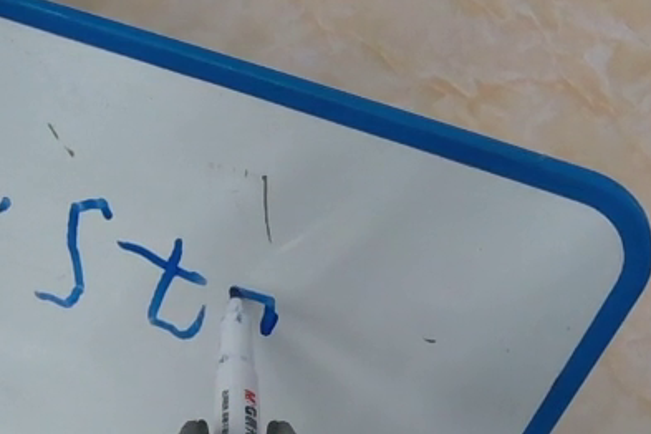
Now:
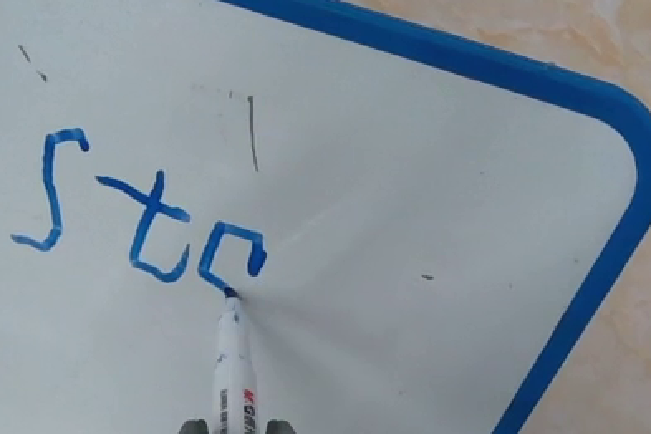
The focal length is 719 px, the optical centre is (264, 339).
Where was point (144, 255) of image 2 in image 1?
[162, 314]
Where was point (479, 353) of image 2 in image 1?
[479, 408]
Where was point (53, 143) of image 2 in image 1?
[78, 211]
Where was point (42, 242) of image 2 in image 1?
[64, 299]
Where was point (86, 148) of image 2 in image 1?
[109, 216]
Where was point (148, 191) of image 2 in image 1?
[166, 256]
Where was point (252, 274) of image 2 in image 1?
[265, 332]
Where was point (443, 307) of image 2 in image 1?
[445, 366]
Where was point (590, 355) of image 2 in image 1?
[585, 393]
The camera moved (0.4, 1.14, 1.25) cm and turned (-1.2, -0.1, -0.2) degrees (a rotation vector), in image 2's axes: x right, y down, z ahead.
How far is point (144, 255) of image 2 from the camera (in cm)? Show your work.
Match in image 1: (162, 314)
Lens distortion: small
With the camera's turn undone = (162, 314) rotated by (1.2, 0.1, 0.2) degrees = (163, 299)
Shift in y = 299 - 255 = 44 px
Pixels from centre = 299 - 339 = -40 px
Depth = (focal length * move down - pixels from centre * move ahead) / shift = (719 * 1.14 - (-40) * 1.25) / 44 = (819.66 - (-50)) / 44 = 869.66 / 44 = 19.8 cm
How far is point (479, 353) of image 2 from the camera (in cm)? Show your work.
Match in image 1: (479, 408)
Lens distortion: small
With the camera's turn undone = (479, 408) rotated by (1.2, 0.1, 0.2) degrees = (480, 394)
Shift in y = 394 - 353 = 41 px
Pixels from centre = 394 - 339 = 55 px
Depth = (focal length * move down - pixels from centre * move ahead) / shift = (719 * 1.14 - 55 * 1.25) / 41 = (819.66 - 68.75) / 41 = 750.91 / 41 = 18.3 cm
